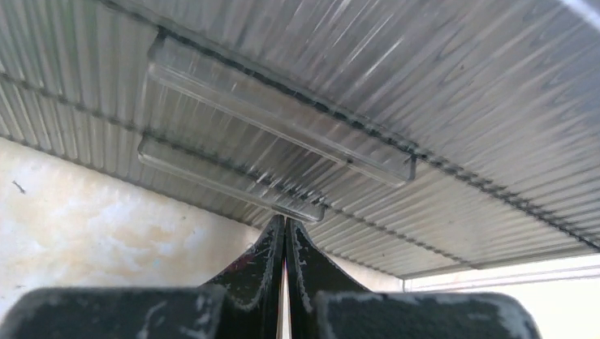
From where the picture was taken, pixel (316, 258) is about 0.096 meters away.
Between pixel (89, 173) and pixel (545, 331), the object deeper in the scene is pixel (545, 331).
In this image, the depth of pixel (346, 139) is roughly 0.096 meters.
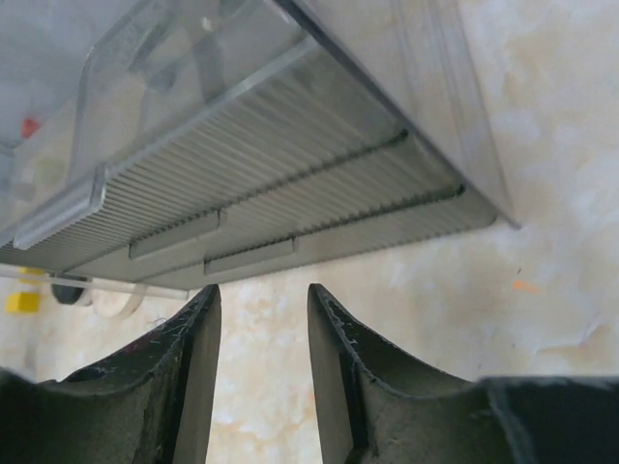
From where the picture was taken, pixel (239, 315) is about 0.301 meters away.
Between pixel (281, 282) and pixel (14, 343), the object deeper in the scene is pixel (14, 343).
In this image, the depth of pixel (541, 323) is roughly 0.190 meters.
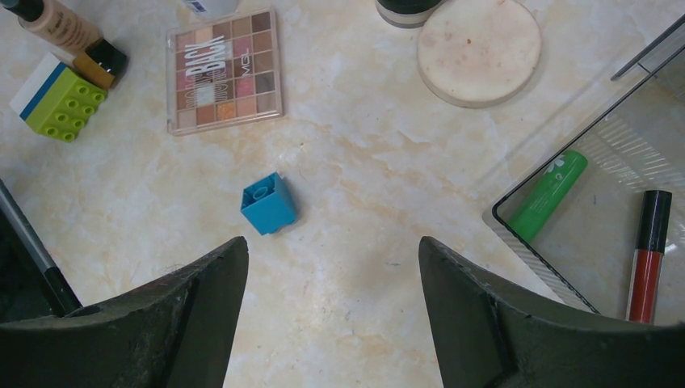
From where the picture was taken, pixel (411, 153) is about 0.269 meters away.
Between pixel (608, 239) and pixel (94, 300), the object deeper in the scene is pixel (94, 300).
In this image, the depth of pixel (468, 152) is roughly 0.260 meters.
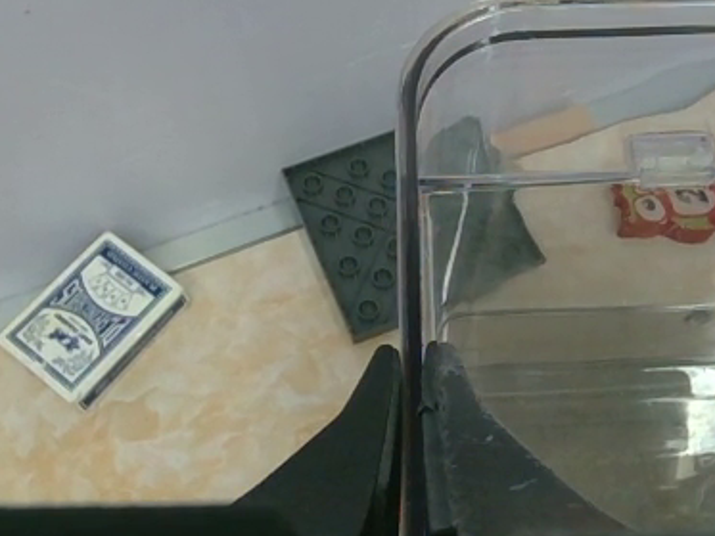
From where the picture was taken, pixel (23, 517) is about 0.035 meters away.
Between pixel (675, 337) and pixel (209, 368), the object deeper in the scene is pixel (209, 368).
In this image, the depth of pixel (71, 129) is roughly 0.445 meters.
